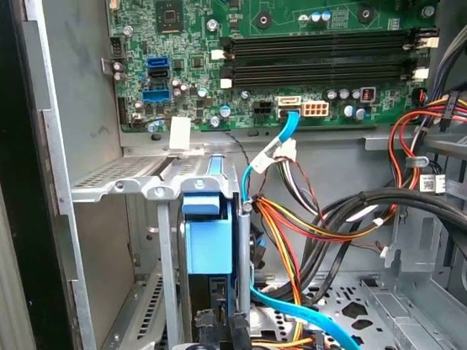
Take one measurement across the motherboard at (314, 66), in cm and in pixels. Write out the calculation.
Real span ≈ 23.4 cm
Endpoints: (111, 66), (427, 66)
Span in pixels = 427 - 111 = 316 px
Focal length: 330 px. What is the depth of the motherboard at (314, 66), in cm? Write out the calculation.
Distance = focal length * real span / span in pixels = 330 * 23.4 / 316 = 24.4 cm
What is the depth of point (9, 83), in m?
0.125
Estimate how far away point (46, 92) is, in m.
0.131
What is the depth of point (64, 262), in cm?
15.0
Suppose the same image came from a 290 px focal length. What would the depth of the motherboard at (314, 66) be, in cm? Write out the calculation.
Distance = focal length * real span / span in pixels = 290 * 23.4 / 316 = 21.5 cm
